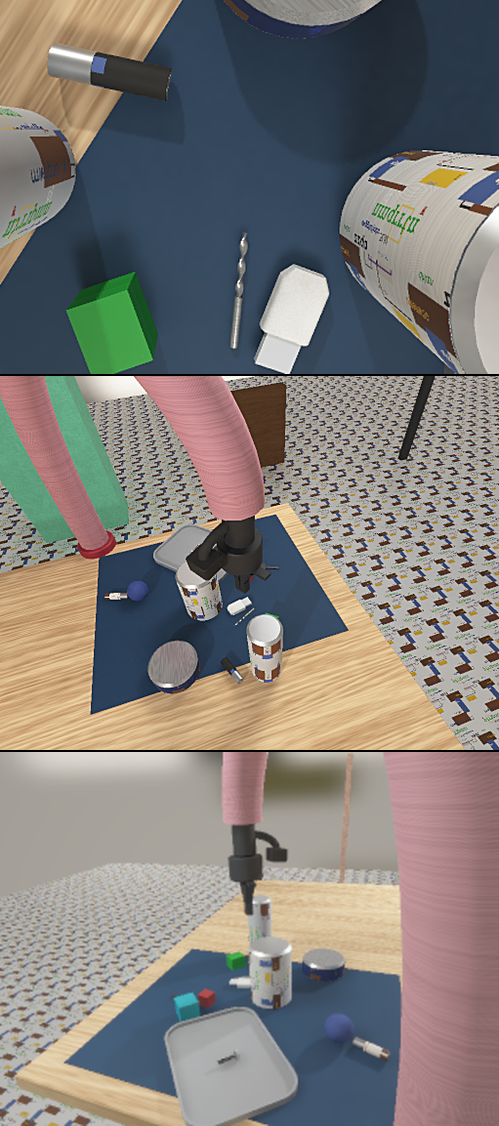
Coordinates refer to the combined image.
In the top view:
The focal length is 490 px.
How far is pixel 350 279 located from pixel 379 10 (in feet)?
0.41

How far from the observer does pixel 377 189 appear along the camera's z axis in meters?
0.20

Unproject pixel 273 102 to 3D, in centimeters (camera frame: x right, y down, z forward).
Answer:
(1.1, -3.8, 22.5)

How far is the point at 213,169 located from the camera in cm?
22.5

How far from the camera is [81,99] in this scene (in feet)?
0.71

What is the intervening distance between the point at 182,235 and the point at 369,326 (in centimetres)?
10.1

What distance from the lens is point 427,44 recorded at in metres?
0.23

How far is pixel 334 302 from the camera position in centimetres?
23.9

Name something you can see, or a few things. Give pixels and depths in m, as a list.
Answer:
- battery (109,71): 0.202 m
- plug (291,317): 0.226 m
- block (113,326): 0.201 m
- can (488,264): 0.125 m

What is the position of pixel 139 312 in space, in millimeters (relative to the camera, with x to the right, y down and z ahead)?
(-47, 54, 208)

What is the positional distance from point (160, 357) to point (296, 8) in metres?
0.17

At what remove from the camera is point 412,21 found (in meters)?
0.23

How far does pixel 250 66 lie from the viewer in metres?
0.22

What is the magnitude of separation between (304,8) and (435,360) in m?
0.18

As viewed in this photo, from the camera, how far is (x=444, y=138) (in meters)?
0.23
